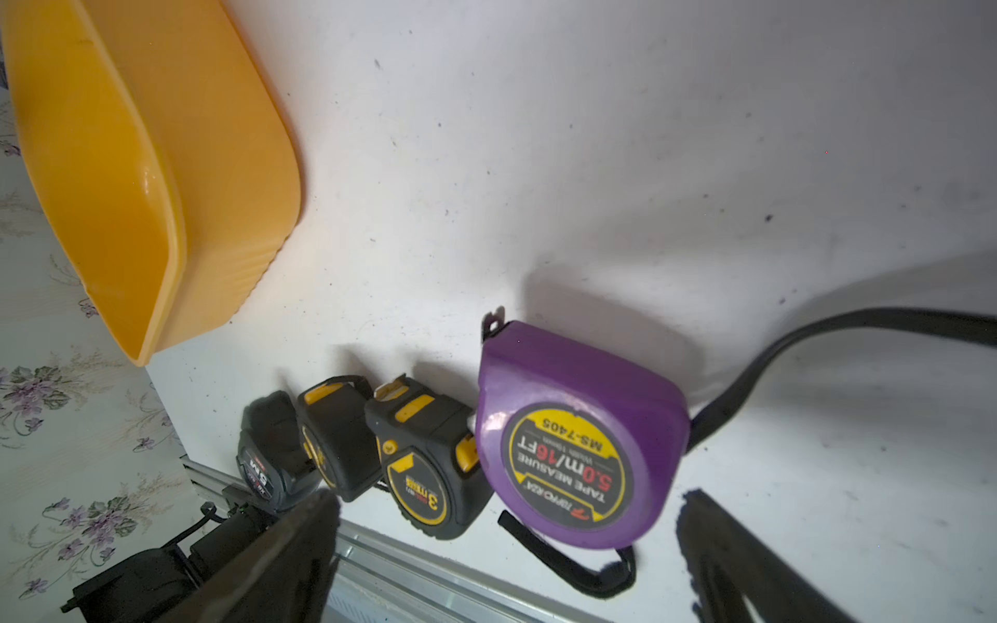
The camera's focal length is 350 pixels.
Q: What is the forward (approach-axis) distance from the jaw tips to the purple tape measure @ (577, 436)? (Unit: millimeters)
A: 16 millimeters
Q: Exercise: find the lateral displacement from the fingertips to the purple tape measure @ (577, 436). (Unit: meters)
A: 0.022 meters to the right
